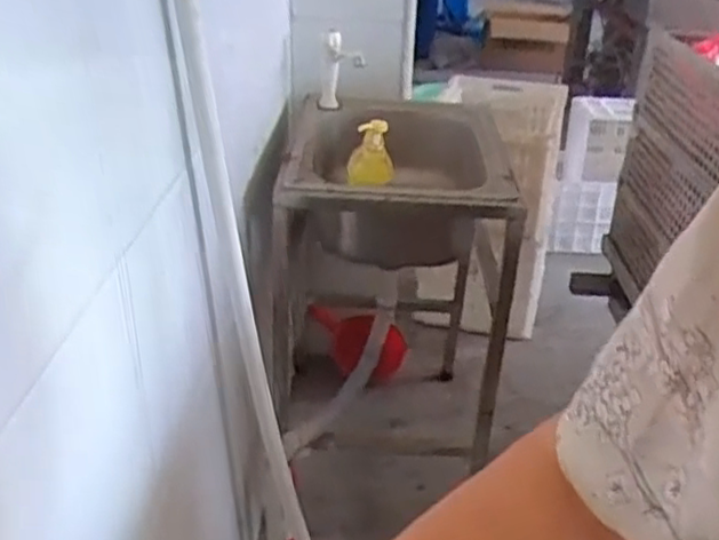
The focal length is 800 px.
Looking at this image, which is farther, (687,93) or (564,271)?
(564,271)

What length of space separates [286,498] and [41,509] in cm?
38.8

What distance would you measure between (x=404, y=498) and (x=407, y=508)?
20 mm

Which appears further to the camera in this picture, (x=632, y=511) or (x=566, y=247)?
(x=566, y=247)

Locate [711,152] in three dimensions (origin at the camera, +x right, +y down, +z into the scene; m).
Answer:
(0.640, -0.213, 1.418)

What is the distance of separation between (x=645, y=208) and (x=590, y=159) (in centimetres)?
105.4

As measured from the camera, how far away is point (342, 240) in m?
1.276

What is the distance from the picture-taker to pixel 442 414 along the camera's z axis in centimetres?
182.2

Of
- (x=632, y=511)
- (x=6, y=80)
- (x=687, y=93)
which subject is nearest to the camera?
(x=632, y=511)

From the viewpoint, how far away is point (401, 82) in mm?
1682

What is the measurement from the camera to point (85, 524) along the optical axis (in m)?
1.349

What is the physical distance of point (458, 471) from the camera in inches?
60.39

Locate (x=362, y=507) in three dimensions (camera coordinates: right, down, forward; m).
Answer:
(0.007, 0.423, 1.425)

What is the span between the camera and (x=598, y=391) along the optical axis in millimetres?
338

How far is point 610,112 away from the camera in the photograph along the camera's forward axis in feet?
7.896

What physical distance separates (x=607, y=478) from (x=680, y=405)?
0.222ft

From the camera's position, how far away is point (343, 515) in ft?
4.612

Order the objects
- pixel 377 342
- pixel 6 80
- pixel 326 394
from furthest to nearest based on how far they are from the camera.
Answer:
pixel 326 394 > pixel 377 342 > pixel 6 80

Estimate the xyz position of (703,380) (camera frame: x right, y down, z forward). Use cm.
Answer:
(12.0, 3.8, 27.2)

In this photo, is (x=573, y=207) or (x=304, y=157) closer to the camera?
(x=304, y=157)

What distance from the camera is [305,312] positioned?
186.6 cm

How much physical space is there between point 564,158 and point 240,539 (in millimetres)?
1476

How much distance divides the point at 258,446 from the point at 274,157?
54.1cm
